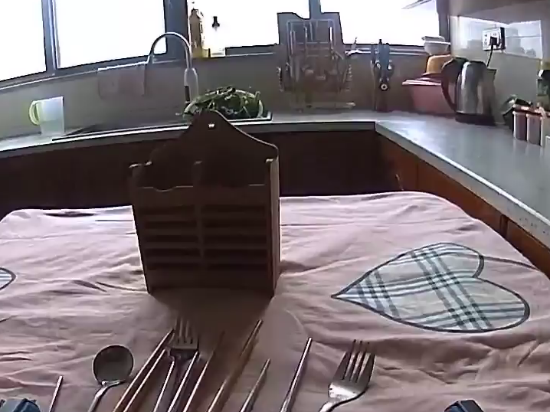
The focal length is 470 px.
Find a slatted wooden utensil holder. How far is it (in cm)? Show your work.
Position in the image: (206, 193)
Edges: (204, 112), (204, 287)
Span in the image = 287 - 112 = 175 px
Physical span ≈ 18.5 cm
Depth = focal length * physical span / span in the image = 470 * 18.5 / 175 = 49.7 cm
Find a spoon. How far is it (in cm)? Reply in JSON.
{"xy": [112, 362], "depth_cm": 39.7}
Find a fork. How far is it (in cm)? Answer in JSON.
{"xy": [355, 369], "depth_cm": 37.9}
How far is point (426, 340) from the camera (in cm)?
41.0
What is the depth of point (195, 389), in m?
0.36
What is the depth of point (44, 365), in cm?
38.8
